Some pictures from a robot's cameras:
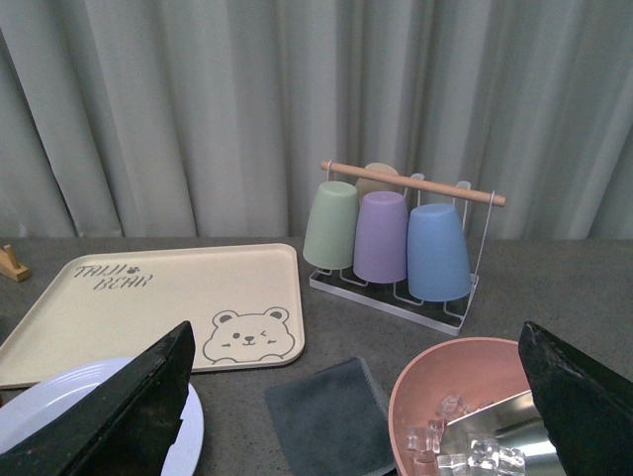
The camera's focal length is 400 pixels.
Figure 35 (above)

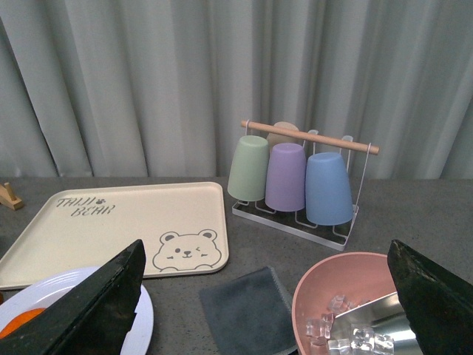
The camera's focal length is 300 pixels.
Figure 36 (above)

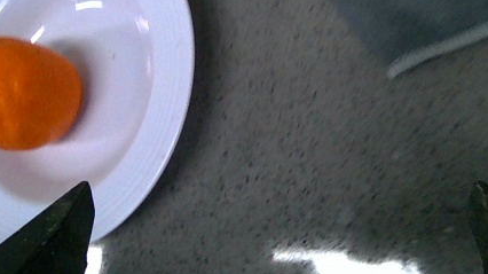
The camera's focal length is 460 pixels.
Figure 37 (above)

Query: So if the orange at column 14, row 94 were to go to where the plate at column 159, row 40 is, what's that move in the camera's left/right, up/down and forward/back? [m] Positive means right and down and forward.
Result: +0.082, -0.032, +0.010
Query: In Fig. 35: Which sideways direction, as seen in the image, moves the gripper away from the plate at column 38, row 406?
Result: right
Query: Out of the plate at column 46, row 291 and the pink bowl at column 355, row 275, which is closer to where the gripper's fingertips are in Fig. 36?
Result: pink bowl
